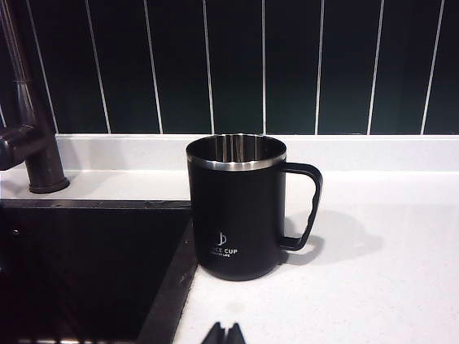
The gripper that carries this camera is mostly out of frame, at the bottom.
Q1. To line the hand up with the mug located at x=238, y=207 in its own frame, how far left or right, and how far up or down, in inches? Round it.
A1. 1 inch left, 3 inches down

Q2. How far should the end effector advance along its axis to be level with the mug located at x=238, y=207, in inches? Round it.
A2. roughly 7 inches

